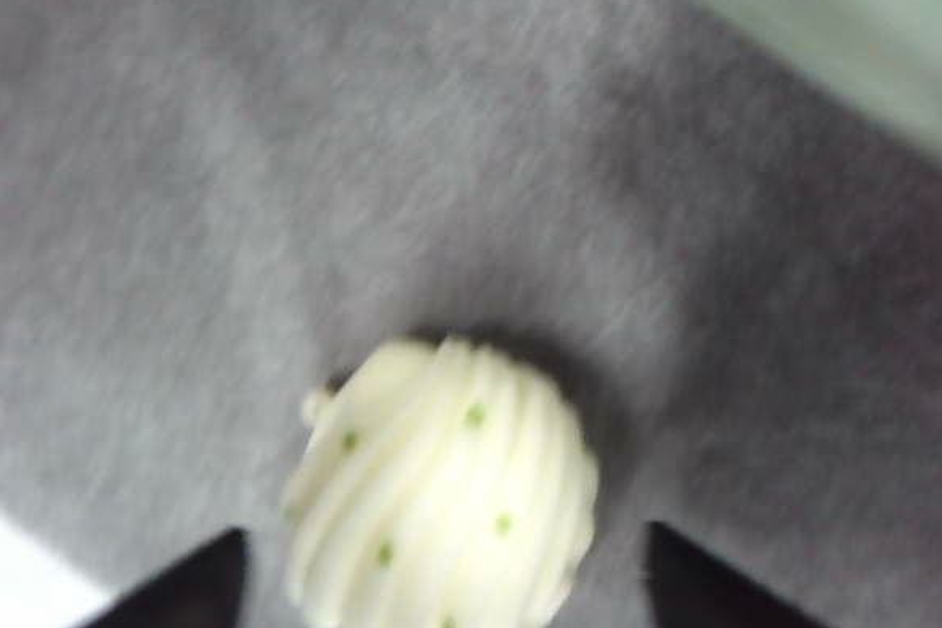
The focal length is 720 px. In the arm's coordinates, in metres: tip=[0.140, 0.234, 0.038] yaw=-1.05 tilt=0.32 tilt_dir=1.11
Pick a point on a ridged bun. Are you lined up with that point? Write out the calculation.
Ridged bun: pixel (440, 508)
Going straight down, the gripper lands at: (450, 548)
Error right in the picture ≈ 0.000 m
Error up in the picture ≈ 0.010 m
Picture right, in the arm's axes = (cos(yaw), sin(yaw)) = (cos(-1.05), sin(-1.05)) = (0.498, -0.867)
Picture up, in the arm's axes = (-sin(yaw), cos(yaw)) = (0.867, 0.498)
Move = error right × picture right + error up × picture up = 0.000 × (0.498, -0.867) + 0.010 × (0.867, 0.498) = (0.009, 0.005) m
Target = tip + move = (0.140, 0.234) + (0.009, 0.005) = (0.149, 0.239) m
Distance to move = √(0.009² + 0.005²) = 0.010 m
Lined up (within 0.02 m)? 0.010 < 0.02, so yes
